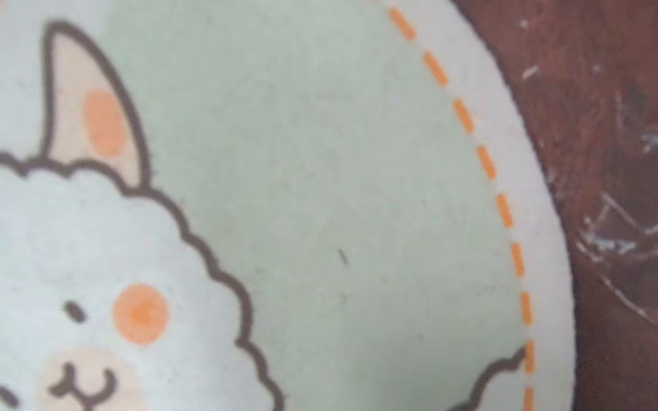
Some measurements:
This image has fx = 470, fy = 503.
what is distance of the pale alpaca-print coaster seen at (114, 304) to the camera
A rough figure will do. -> about 9 centimetres
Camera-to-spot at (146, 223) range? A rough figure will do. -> about 9 centimetres
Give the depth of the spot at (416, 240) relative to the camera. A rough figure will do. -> about 8 centimetres
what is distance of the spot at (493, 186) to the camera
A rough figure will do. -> about 8 centimetres
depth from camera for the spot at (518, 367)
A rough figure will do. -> about 8 centimetres
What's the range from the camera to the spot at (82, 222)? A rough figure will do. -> about 9 centimetres
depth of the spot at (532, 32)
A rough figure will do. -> about 8 centimetres
